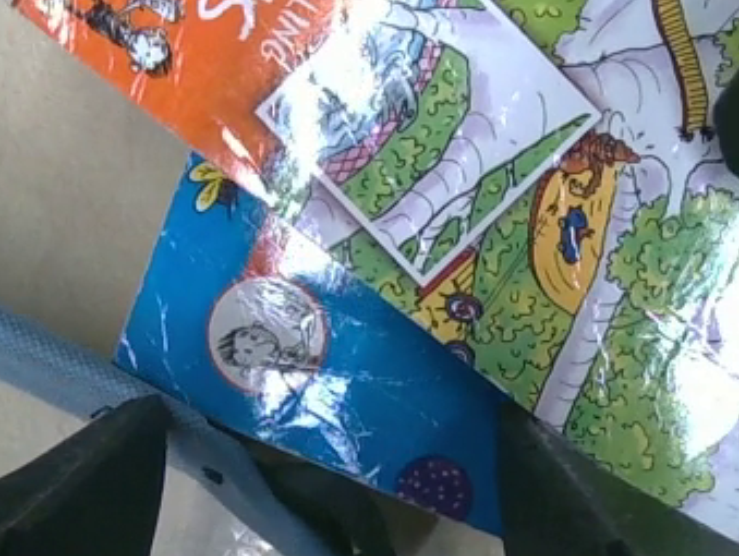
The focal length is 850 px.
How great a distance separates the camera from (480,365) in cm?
13.2

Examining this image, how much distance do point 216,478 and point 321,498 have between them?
2.0cm

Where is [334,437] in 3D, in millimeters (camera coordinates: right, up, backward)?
(-6, -28, -149)

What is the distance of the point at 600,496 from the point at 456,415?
0.050 metres

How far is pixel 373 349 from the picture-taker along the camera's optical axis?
14.7 cm

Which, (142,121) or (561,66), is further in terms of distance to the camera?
(142,121)

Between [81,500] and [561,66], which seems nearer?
[81,500]

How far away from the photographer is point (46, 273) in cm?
19.1

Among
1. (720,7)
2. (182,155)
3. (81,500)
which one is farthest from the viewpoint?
(182,155)

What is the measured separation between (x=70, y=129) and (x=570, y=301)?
11.9cm

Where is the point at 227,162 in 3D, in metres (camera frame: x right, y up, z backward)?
(-0.022, 0.018, -0.132)

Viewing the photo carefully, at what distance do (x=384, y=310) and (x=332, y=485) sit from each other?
0.039m

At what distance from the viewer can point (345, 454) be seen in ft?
0.492

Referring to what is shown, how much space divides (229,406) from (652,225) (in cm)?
7.7

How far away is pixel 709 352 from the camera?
0.421 feet

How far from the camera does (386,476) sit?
151mm

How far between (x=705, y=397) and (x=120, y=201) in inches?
4.99

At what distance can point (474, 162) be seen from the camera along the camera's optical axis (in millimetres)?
131

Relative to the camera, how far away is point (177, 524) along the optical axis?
19.1 cm

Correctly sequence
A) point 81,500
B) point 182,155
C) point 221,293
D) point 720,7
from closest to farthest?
point 81,500
point 720,7
point 221,293
point 182,155

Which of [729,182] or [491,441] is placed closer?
[729,182]

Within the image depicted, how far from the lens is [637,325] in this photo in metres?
0.129

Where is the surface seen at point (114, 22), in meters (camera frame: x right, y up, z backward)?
(-0.040, 0.040, -0.132)
